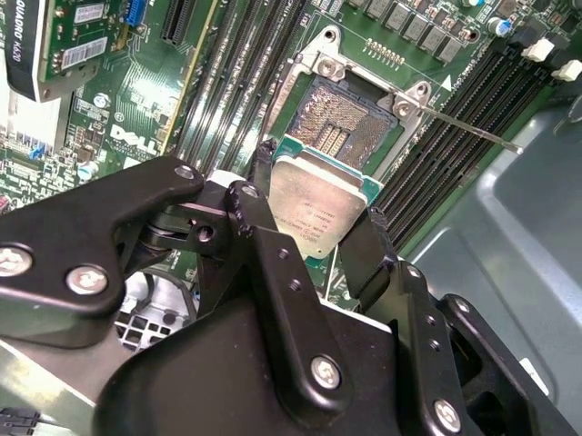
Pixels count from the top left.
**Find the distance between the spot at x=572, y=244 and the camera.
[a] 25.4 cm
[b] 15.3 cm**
b

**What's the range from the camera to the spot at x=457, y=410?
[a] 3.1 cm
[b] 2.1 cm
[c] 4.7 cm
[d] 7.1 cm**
d

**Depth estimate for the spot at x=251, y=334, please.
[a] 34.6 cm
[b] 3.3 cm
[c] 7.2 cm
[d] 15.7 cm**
c

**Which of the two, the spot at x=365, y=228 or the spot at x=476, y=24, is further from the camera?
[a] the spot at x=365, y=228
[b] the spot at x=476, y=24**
b

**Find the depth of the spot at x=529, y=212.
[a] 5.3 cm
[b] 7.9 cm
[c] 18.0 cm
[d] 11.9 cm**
c

